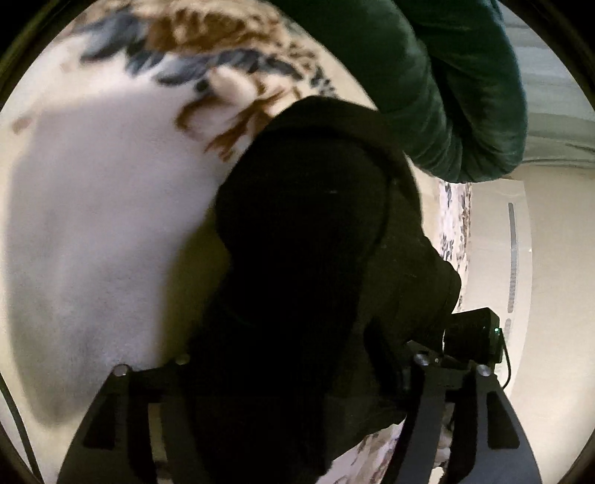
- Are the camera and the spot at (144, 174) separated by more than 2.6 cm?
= yes
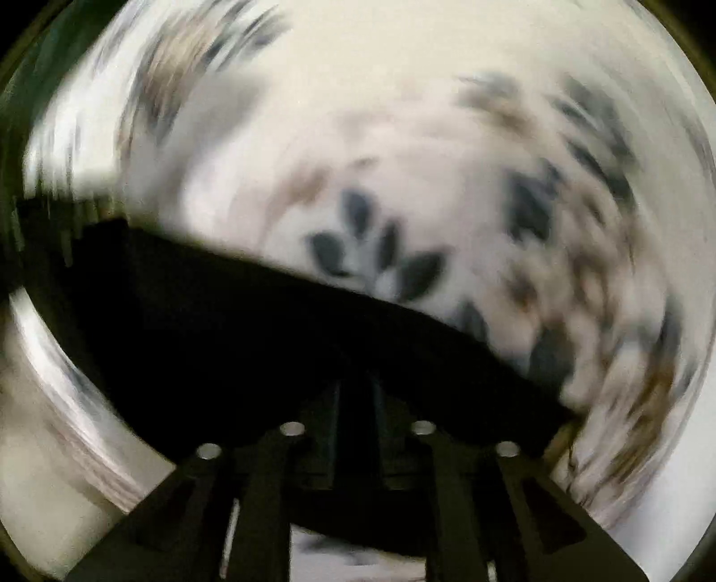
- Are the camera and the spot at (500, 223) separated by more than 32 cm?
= no
